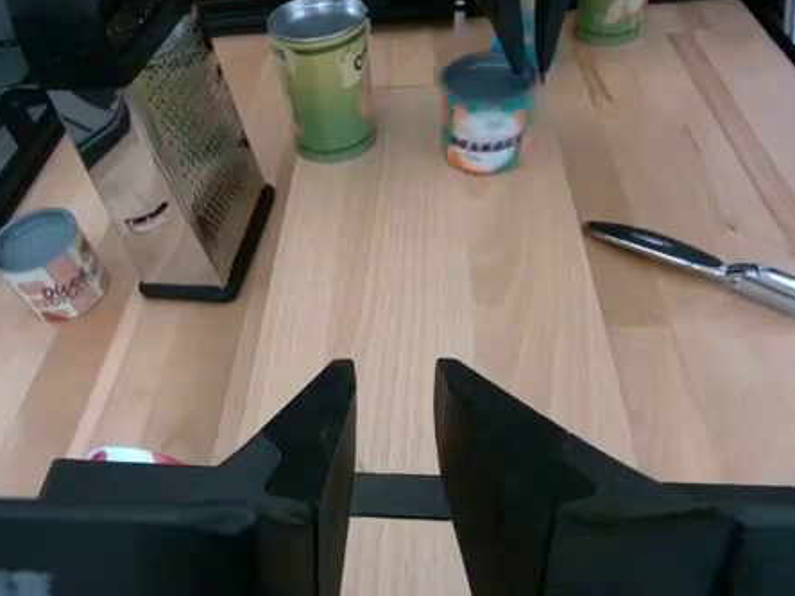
To center the gripper's aim on the grater located at (111, 38), which vertical direction in the camera picture? up
To center the gripper's aim on the can located at (319, 25), which vertical direction in the camera picture? up
how far is the can located at (319, 25) in front of gripper along the direction its pointing
Measure in cm. Number only. 32.6
How far in front of the tool tip does the grater located at (111, 38) sit along the approach axis, ignoring sideways offset? Measure in cm. Number only. 21.5
How far is the can located at (319, 25) displaced sideways from the gripper fingers? Measure in cm. left by 2.4
